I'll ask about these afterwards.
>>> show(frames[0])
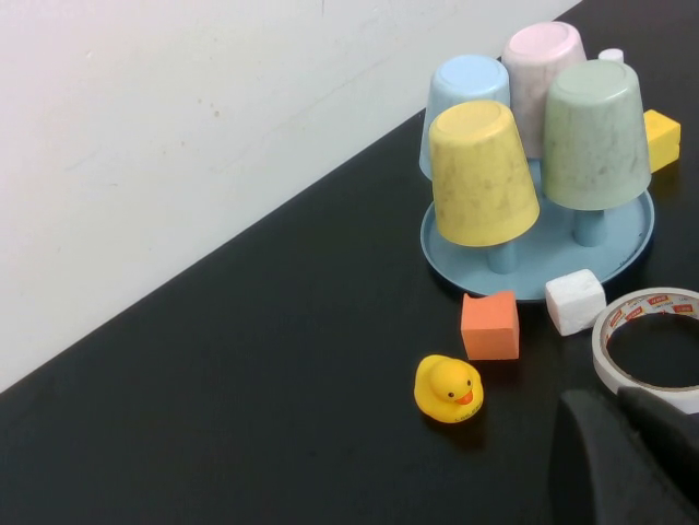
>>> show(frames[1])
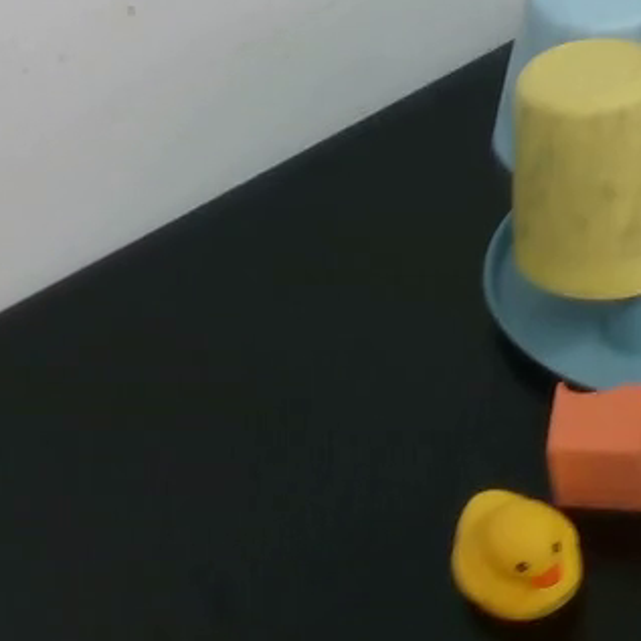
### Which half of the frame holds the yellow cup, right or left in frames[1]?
right

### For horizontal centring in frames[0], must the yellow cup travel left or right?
left

